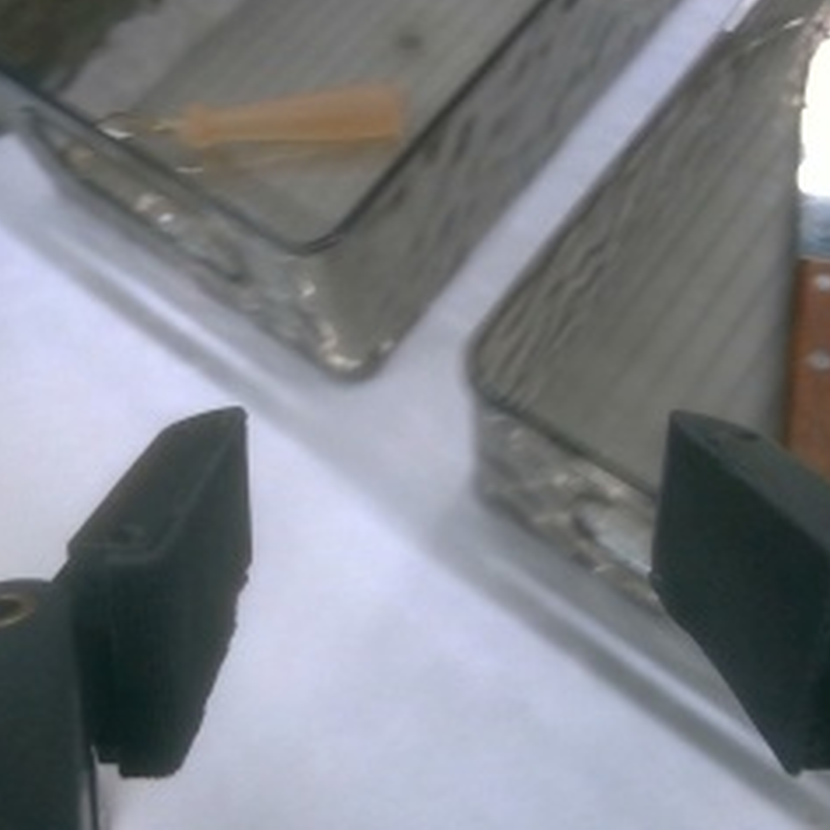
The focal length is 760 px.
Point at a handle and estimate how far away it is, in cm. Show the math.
Position in the image: (355, 113)
Endpoints: (173, 123), (403, 110)
Span in the image = √((403 − 173)² + (123 − 110)²) = 230 px
Actual span ≈ 8.0 cm
Depth = focal length × actual span ÷ span in the image = 760 × 8.0 ÷ 230 = 26.4 cm
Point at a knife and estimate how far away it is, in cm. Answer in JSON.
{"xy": [824, 124], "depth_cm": 26.0}
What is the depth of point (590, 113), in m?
0.273
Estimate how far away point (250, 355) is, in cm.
25.1
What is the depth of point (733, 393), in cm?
22.8
